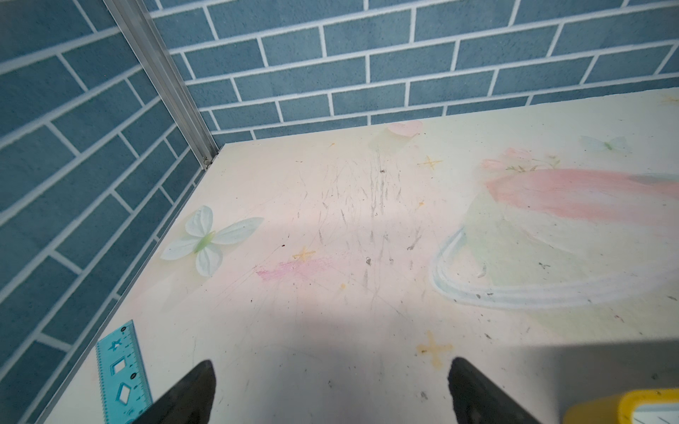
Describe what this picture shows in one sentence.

A worn white surface with faded butterfly and pink decorations sits against blue brick-patterned walls, with a blue stencil ruler at the lower left, part of a yellow object at the lower right, and two dark gripper fingers at the bottom edge.

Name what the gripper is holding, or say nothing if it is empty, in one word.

Nothing

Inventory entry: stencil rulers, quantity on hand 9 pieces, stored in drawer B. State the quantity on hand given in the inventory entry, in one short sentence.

The quantity on hand is 9 pieces.

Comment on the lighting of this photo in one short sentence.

The scene is lit well enough to see clearly, with soft shadows toward the bottom of the surface.

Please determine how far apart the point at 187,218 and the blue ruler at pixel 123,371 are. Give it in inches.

6.7

